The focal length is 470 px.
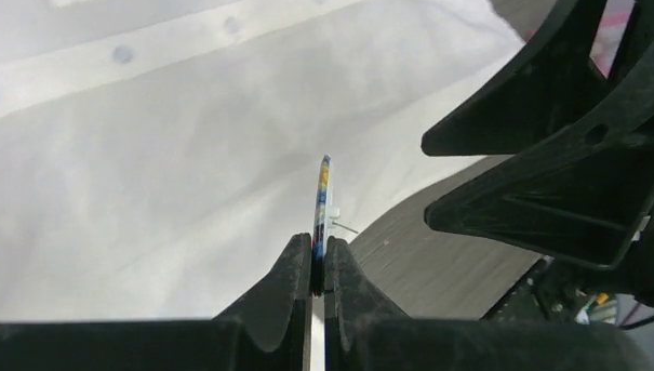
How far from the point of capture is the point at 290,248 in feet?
0.43

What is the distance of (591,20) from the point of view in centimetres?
21.3

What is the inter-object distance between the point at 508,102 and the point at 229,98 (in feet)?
0.66

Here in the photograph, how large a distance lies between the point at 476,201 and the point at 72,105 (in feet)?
0.82

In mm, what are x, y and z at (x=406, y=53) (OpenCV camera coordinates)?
(77, -126, 449)

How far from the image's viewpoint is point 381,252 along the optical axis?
0.42 meters

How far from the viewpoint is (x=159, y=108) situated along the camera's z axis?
1.059 feet

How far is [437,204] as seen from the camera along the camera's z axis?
21.4 cm

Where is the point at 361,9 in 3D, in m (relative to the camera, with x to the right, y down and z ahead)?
(0.032, -0.162, 0.430)

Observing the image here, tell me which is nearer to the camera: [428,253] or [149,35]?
[149,35]

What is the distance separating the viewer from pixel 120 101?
0.31 metres

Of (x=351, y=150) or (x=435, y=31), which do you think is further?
(x=435, y=31)

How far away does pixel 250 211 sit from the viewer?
0.34 m

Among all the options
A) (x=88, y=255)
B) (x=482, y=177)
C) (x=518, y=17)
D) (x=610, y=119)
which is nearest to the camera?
(x=610, y=119)

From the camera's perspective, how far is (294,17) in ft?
1.28

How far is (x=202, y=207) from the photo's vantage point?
1.075ft

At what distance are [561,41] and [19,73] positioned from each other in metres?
0.30

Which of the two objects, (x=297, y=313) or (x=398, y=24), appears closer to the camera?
(x=297, y=313)

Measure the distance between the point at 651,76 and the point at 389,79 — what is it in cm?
28.9

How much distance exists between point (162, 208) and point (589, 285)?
0.50 m

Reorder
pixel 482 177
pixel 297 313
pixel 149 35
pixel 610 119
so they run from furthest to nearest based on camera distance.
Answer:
pixel 149 35 > pixel 482 177 > pixel 610 119 > pixel 297 313

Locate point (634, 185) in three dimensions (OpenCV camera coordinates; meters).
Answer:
(0.119, 0.000, 0.181)

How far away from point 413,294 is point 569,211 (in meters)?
0.26
